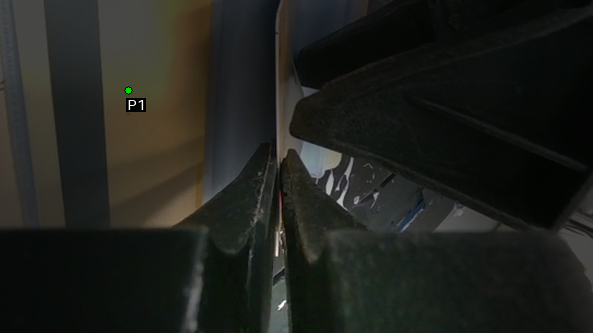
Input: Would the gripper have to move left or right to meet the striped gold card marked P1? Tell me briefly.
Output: To center on the striped gold card marked P1, the arm must translate left.
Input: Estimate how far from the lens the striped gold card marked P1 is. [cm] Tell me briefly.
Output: The striped gold card marked P1 is at a depth of 11.9 cm.
